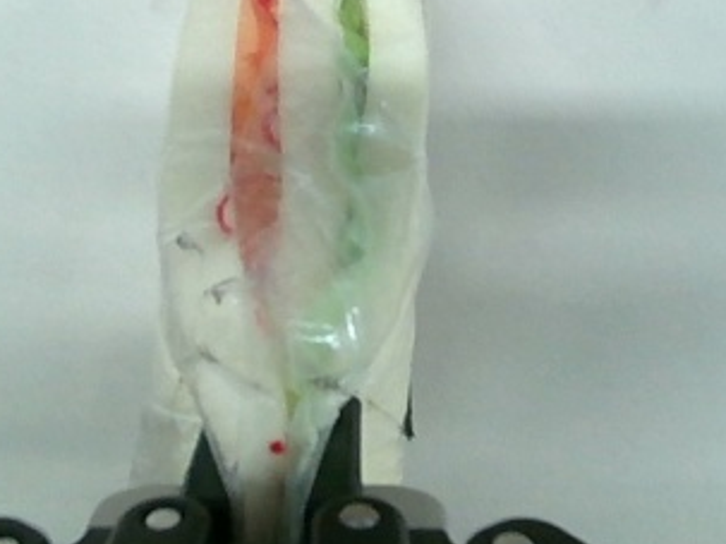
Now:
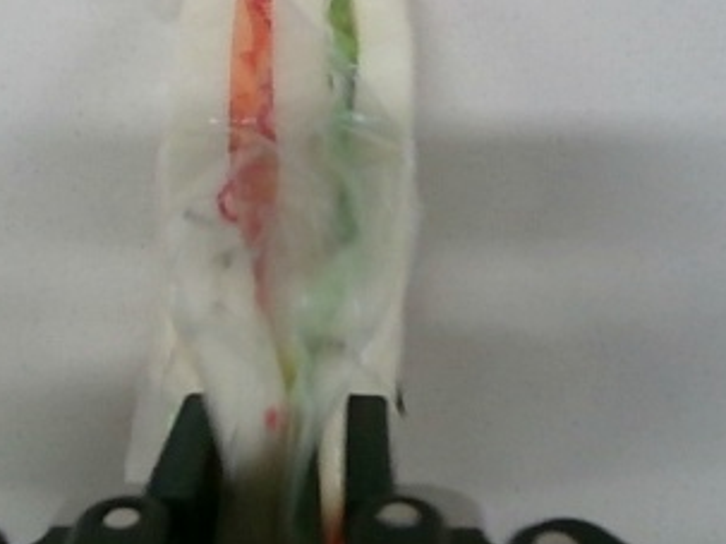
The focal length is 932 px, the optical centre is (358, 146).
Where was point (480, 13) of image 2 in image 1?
[607, 52]
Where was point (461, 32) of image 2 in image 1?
[591, 67]
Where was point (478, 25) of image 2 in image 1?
[604, 62]
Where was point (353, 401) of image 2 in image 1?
on the gripper
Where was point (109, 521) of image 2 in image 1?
on the gripper
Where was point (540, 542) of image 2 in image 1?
on the gripper
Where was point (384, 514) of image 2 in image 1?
on the gripper
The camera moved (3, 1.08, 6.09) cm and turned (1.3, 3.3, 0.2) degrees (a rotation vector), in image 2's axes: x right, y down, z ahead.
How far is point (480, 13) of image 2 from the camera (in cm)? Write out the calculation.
Same point in image 1: (607, 52)
Lens distortion: small
Without the rotation = (607, 52) rotated by (-1.3, -3.3, -0.2) degrees = (550, 74)
Shift in x = 550 - 480 = 70 px
Pixels from centre = 550 - 358 = 192 px
Depth = (focal length * move right - pixels from centre * move ahead) / shift = (932 * 3 - 192 * 6.09) / 70 = (2796 - 1169.28) / 70 = 1626.72 / 70 = 23.2 cm
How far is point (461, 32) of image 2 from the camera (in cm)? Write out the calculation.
Same point in image 1: (591, 67)
Lens distortion: small
Without the rotation = (591, 67) rotated by (-1.3, -3.3, -0.2) degrees = (534, 88)
Shift in x = 534 - 461 = 73 px
Pixels from centre = 534 - 358 = 176 px
Depth = (focal length * move right - pixels from centre * move ahead) / shift = (932 * 3 - 176 * 6.09) / 73 = (2796 - 1071.84) / 73 = 1724.16 / 73 = 23.6 cm
